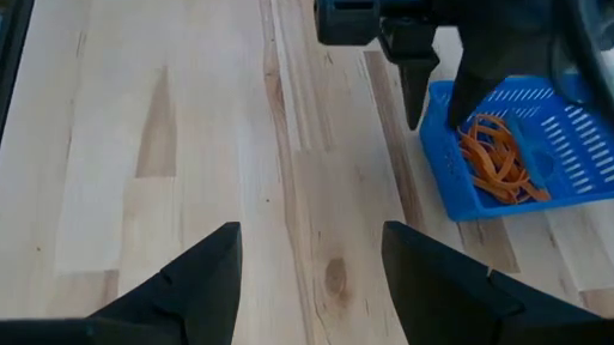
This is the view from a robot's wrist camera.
> How far laterally do the gripper fingers have to travel to be aligned with the blue basket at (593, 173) in inches?
right: 10.0
